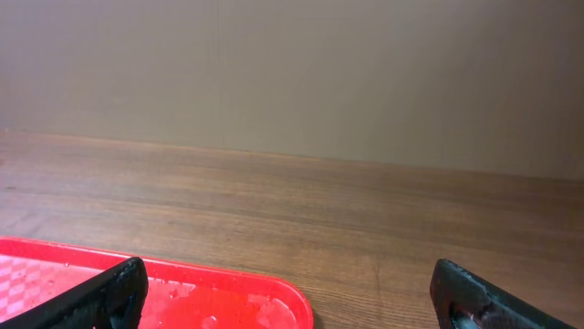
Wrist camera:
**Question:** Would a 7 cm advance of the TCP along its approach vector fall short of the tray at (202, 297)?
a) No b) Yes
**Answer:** b)

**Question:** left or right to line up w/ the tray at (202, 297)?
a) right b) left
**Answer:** b)

